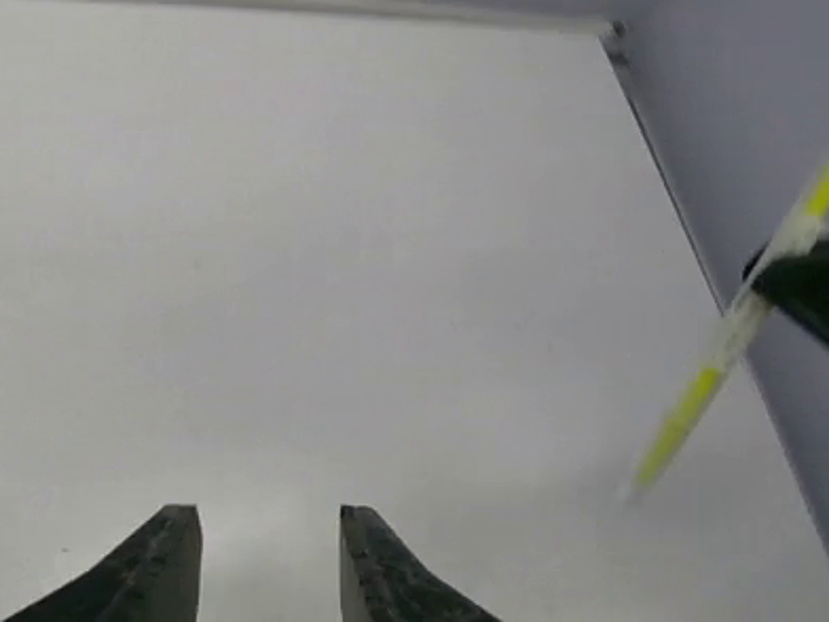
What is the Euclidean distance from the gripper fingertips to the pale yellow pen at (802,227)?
~7.1 inches
